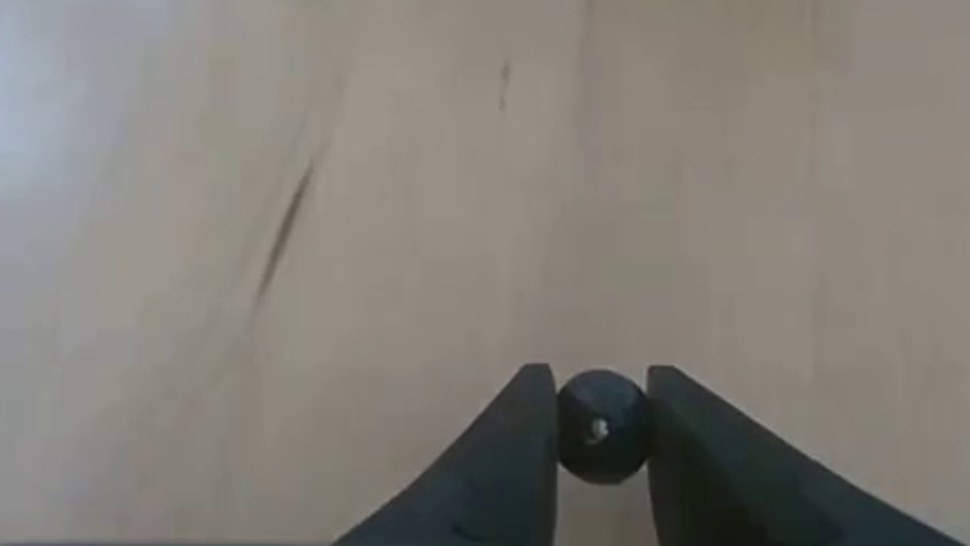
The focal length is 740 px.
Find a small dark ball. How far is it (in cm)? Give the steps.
Pixel: (603, 438)
Edges: (604, 371), (604, 483)
Span in pixels = 483 - 371 = 112 px
Physical span ≈ 1.6 cm
Depth = focal length · physical span / span in pixels = 740 · 1.6 / 112 = 10.6 cm
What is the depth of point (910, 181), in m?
0.14
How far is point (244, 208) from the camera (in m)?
0.15
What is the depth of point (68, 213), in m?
0.16
